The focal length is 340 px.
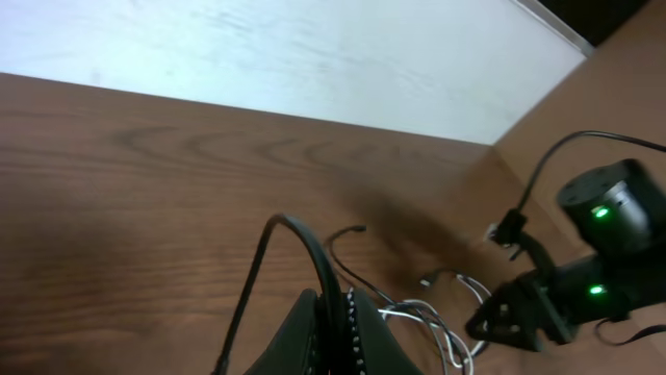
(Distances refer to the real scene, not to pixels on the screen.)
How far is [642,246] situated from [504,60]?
66.7 centimetres

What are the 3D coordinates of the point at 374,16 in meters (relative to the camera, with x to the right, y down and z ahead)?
(0.066, -0.294, 0.577)

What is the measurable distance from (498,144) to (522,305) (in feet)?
3.04

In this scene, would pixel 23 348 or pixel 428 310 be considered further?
pixel 428 310

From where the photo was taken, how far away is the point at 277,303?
404 millimetres

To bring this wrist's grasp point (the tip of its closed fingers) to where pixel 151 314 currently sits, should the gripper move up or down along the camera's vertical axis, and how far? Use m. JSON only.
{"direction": "down", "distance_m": 0.090}

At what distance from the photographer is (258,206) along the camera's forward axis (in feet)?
1.58

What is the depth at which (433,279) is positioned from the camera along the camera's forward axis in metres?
0.57

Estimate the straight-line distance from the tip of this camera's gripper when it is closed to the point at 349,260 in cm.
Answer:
41.7

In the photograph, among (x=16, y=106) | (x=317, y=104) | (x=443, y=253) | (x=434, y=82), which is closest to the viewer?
(x=16, y=106)

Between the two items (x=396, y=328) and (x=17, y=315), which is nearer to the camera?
(x=17, y=315)

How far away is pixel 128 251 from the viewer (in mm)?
356

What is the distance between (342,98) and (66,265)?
1.738ft

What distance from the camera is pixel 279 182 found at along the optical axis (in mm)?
534

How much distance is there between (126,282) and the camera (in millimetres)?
336

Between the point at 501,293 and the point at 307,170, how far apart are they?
35.4 centimetres

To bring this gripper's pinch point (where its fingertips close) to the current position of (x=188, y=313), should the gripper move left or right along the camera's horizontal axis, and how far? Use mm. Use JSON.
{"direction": "left", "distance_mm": 151}

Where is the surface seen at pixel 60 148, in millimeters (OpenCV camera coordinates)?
(-320, -46, 390)

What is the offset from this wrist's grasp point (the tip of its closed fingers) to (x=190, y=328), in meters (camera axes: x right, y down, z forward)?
(-0.145, 0.108, 0.245)

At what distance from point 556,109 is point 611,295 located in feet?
2.87

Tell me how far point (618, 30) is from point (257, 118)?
0.98 metres

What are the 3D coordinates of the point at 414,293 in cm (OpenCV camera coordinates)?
(12.4, 16.5, 53.0)

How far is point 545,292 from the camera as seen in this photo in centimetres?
33.4

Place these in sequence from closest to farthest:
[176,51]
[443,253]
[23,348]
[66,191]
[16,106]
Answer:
1. [23,348]
2. [66,191]
3. [16,106]
4. [176,51]
5. [443,253]

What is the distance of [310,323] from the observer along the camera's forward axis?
0.238 feet

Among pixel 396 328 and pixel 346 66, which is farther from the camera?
pixel 346 66

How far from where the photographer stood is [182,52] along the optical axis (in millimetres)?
491
